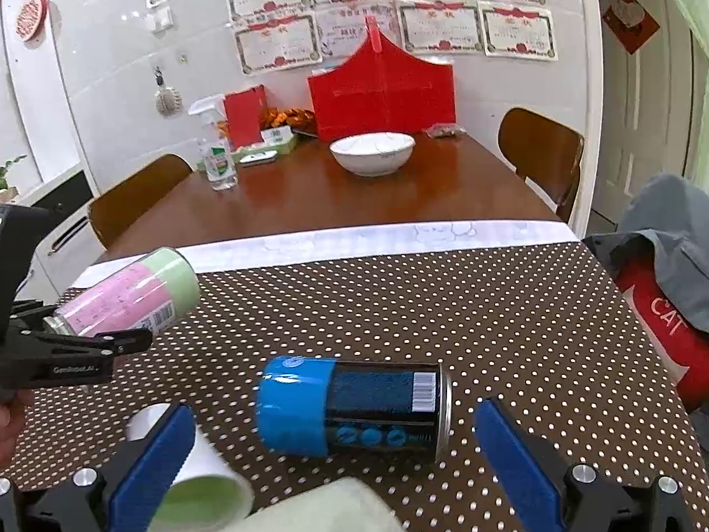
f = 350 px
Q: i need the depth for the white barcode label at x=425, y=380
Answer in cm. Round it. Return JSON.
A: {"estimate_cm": 19}
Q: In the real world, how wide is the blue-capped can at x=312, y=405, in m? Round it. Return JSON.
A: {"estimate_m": 0.05}
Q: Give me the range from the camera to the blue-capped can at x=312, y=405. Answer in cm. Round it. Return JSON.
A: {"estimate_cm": 19}
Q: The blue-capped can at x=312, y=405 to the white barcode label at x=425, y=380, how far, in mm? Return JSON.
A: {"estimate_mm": 65}
